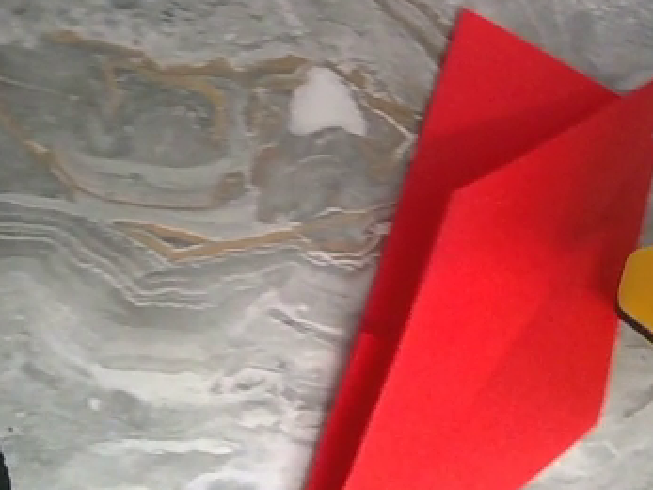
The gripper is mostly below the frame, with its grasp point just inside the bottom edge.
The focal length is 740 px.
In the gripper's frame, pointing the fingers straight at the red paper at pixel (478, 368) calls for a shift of 0.033 metres to the right and 0.060 metres down.
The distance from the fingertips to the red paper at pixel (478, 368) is 0.118 metres.
